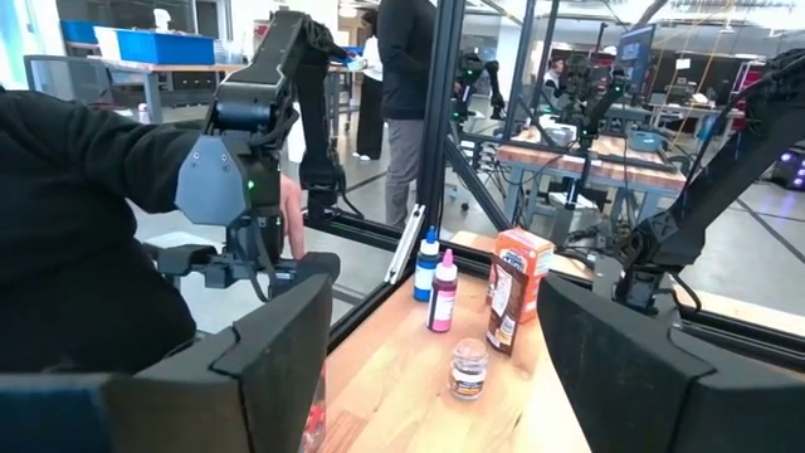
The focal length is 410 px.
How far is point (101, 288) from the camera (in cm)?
50.7
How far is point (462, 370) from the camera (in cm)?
44.8
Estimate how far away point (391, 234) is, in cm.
83.8
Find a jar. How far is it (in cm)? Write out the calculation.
Position in the image: (471, 356)
Endpoints: (463, 399), (474, 339)
Size in pixels = √((474 - 463)² + (399 - 339)²) = 61 px
Actual size ≈ 6.8 cm
Distance = focal length · actual size / size in pixels = 410 · 6.8 / 61 = 45.7 cm
